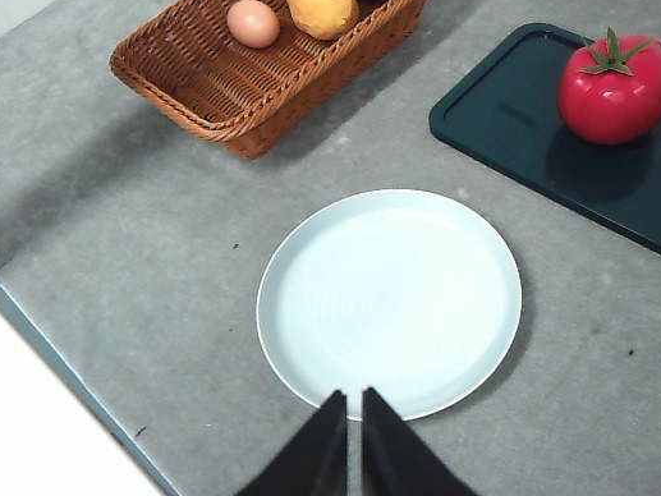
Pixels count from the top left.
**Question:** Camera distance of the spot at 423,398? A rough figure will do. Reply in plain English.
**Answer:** Around 37 cm.

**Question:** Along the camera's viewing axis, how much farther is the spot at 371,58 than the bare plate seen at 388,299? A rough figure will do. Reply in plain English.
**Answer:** Estimated 14 cm.

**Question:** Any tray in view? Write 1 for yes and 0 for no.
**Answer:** 1

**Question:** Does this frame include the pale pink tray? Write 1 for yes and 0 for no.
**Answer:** 0

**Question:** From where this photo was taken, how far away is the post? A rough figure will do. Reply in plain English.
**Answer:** No post in view, so I can't say.

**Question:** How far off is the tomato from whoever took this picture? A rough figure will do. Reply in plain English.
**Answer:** Estimated at 40 cm.

